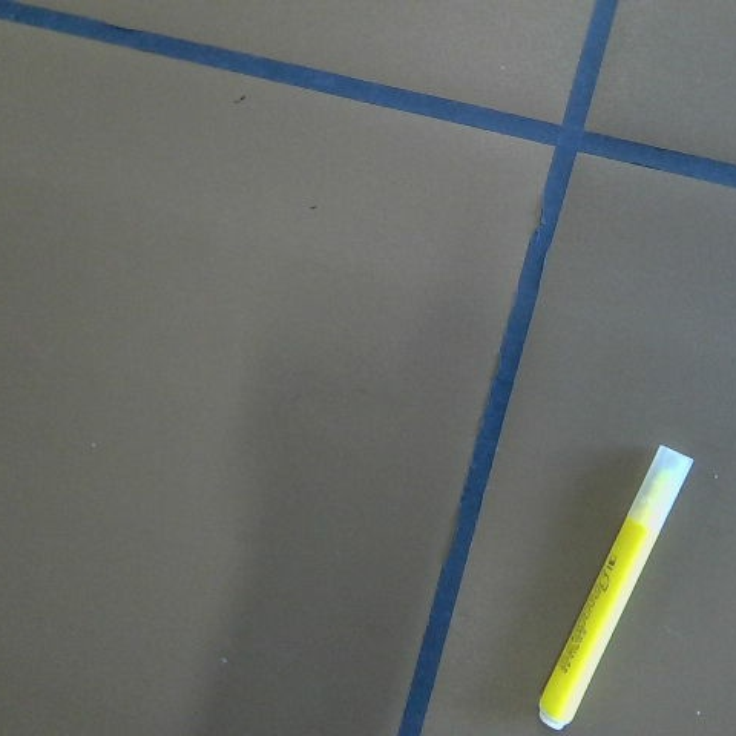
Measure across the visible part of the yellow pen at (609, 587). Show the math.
Actual size ≈ 1.6 cm
Opposite edges: (595, 581), (629, 597)
Size in the image = √((629 - 595)² + (597 - 581)²) = 38 px
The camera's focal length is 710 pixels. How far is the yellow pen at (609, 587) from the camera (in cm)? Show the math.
Distance from the camera = focal length × actual size / size in the image = 710 × 1.6 / 38 = 29.9 cm
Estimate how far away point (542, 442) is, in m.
0.327
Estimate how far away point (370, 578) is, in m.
0.331
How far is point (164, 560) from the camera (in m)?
0.340
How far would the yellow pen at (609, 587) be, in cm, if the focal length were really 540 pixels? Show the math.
Distance from the camera = focal length × actual size / size in the image = 540 × 1.6 / 38 = 22.7 cm
